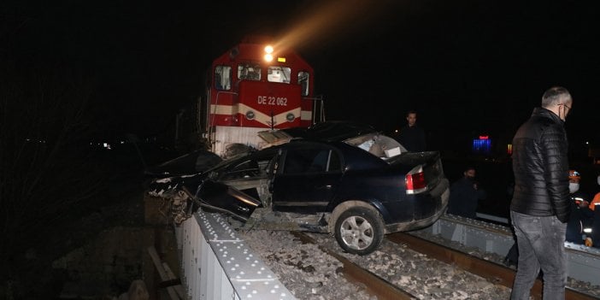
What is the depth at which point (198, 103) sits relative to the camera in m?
13.9

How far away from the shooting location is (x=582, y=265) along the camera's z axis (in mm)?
4949

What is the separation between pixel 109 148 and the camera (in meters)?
51.3

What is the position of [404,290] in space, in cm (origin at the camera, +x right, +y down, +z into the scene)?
(112, 150, 482)

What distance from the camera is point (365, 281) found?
5.08 meters

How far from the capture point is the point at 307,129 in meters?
8.18

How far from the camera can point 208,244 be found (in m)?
3.72

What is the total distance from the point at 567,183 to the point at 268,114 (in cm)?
856

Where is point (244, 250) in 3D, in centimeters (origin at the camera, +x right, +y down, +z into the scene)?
(-41, 73, 329)

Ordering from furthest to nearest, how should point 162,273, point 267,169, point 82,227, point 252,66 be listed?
point 82,227 → point 252,66 → point 162,273 → point 267,169

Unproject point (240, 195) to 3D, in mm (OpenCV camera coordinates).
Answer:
(-792, 604, 6012)

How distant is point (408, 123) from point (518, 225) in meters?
5.08

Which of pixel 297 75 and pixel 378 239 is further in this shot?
pixel 297 75

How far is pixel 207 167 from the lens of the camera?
25.4ft

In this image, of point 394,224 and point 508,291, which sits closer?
point 508,291

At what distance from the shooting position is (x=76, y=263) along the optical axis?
1310cm

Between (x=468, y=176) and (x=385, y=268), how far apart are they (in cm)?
315

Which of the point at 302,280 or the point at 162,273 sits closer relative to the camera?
the point at 302,280

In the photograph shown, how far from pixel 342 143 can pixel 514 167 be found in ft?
9.59

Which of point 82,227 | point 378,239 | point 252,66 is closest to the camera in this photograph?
point 378,239

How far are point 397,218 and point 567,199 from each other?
260 centimetres

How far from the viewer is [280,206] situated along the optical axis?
6262 mm

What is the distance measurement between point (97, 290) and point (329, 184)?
1003 cm
